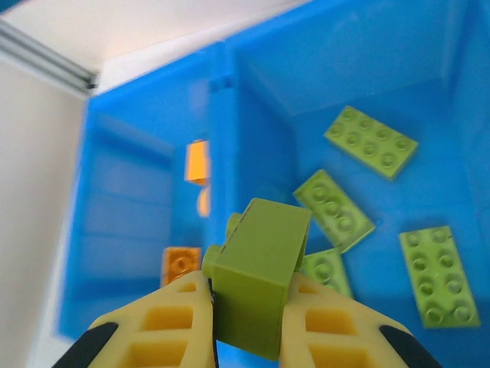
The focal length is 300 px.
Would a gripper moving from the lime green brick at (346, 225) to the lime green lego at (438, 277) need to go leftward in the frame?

no

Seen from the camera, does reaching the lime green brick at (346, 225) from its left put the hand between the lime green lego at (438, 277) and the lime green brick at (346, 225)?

no

